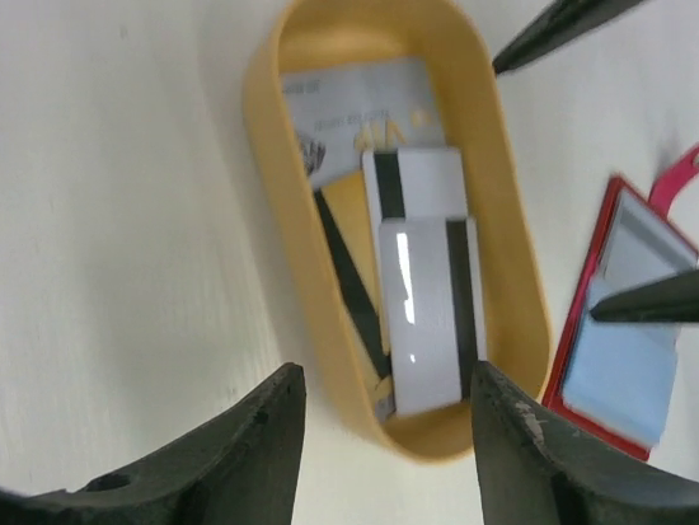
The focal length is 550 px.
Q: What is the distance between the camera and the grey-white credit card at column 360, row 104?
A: The grey-white credit card at column 360, row 104 sits about 239 mm away.
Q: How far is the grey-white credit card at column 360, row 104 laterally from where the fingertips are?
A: Just about 12 mm to the left.
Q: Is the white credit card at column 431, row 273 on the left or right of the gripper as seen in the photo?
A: My answer: right.
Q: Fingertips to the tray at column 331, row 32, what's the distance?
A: 161 mm.
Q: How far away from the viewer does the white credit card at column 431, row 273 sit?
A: Roughly 253 mm from the viewpoint.
